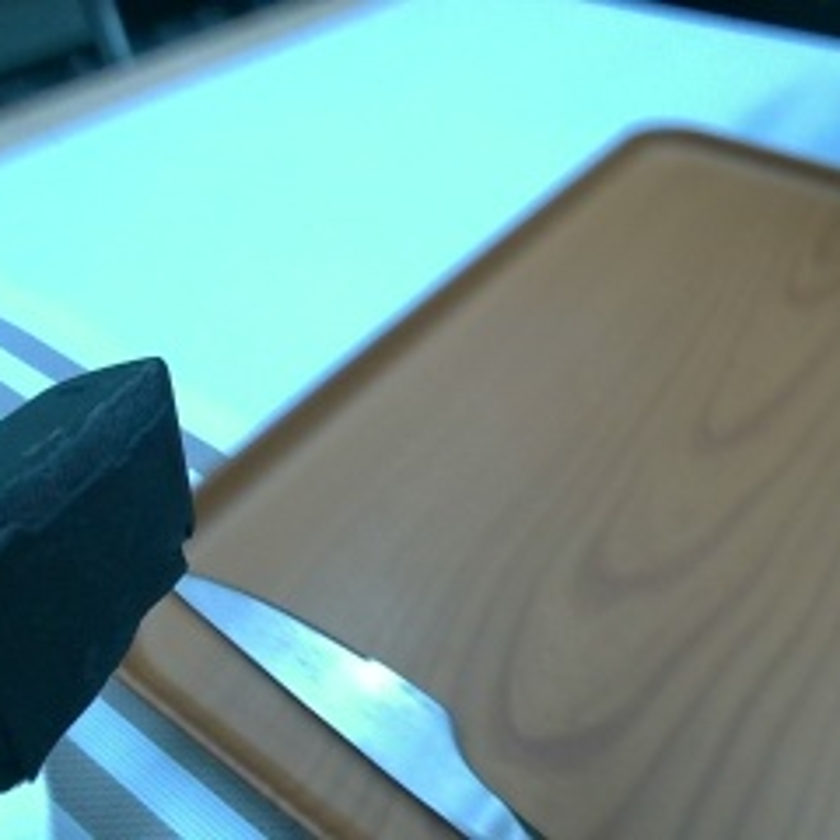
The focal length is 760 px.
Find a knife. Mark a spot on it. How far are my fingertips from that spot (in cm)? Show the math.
Where the fingertips would meet: at (575, 433), depth ≈ 11.2 cm
Knife: at (365, 701), depth ≈ 19.9 cm
Ahead = object depth - fingertip depth = 19.9 - 11.2 = 8.7 cm
Right of the fingertips ≈ -4.7 cm
Down from the fingertips ≈ 7.2 cm
Distance = √(ahead² + right² + down²) = √(8.7² + (-4.7)² + 7.2²) = 12.2 cm
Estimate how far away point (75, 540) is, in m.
0.066
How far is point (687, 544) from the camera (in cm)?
23.8
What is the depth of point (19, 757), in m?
0.061
